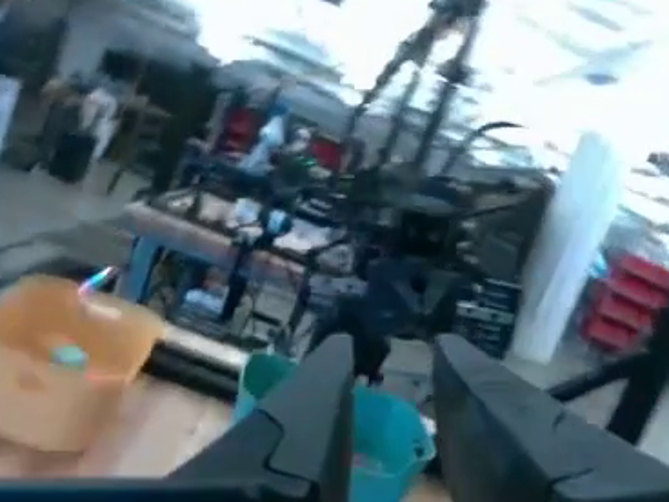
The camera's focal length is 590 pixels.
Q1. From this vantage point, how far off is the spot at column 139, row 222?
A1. about 167.6 cm

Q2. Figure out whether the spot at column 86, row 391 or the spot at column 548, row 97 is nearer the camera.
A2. the spot at column 86, row 391

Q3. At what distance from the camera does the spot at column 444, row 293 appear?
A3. about 46.6 cm

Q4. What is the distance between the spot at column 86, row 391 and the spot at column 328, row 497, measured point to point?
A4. about 45.4 cm

